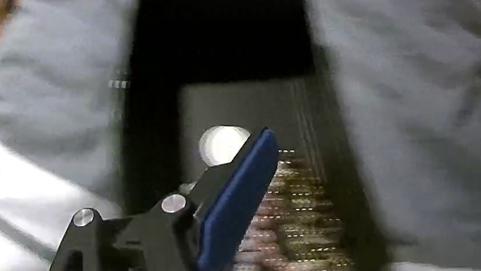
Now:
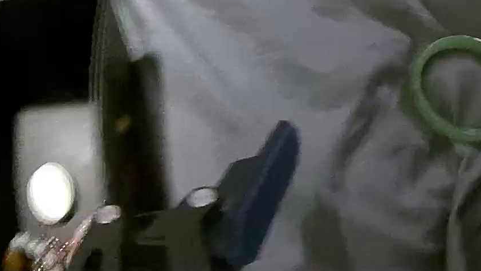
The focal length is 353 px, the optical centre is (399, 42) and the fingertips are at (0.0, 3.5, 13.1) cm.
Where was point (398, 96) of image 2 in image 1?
out of view
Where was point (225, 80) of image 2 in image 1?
[379, 67]
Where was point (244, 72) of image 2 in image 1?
[390, 62]
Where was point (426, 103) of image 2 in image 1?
out of view
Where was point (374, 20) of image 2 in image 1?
[469, 32]
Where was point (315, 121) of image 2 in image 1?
[441, 95]
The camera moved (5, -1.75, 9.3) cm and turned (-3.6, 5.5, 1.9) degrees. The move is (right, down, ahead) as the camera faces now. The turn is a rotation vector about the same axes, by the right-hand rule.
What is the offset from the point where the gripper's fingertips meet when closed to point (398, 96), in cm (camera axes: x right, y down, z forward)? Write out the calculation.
Match in image 1: out of view, so can't triangulate
Depth ~ 20.6 cm
Right of the camera = (x - centre x) * depth / focal length = (398 - 399) * 20.6 / 353 = -0.1 cm
Down from the camera = (y - centre y) * depth / focal length = (96 - 42) * 20.6 / 353 = 3.2 cm
Offset = (right, down, depth) - fingertips = (-0.1, 3.2, 20.6) - (0.0, 3.5, 13.1) = (-0.1, -0.3, 7.5) cm
Between the fingers? no
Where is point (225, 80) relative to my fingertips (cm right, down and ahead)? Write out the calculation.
Match in image 1: (379, 67)
Lens distortion: too large to triangulate
Depth ~ 16.2 cm
Right of the camera ~ -8.8 cm
Down from the camera ~ 1.9 cm
Offset = (right, down, depth) - fingertips = (-8.8, 1.9, 16.2) - (0.0, 3.5, 13.1) = (-8.8, -1.6, 3.1) cm
Between the fingers? no
